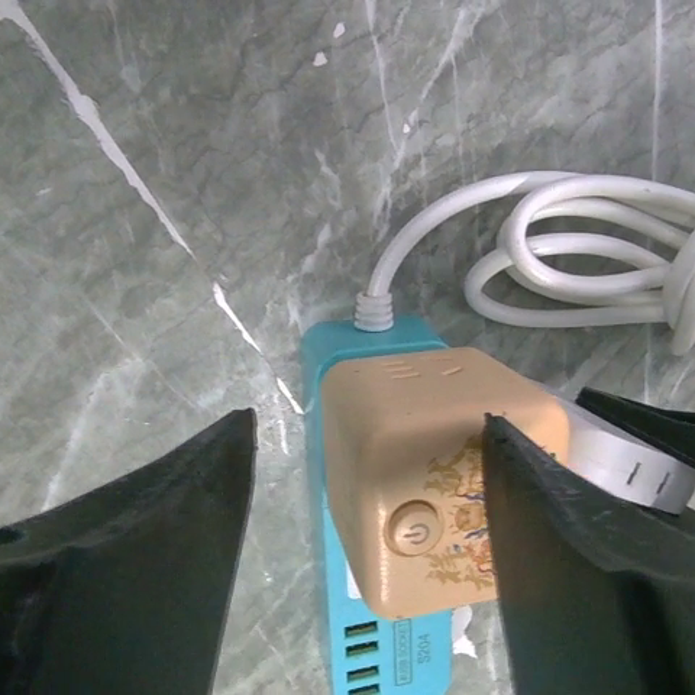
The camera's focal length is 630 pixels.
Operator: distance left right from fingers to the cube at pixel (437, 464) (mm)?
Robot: Right: 17 millimetres.
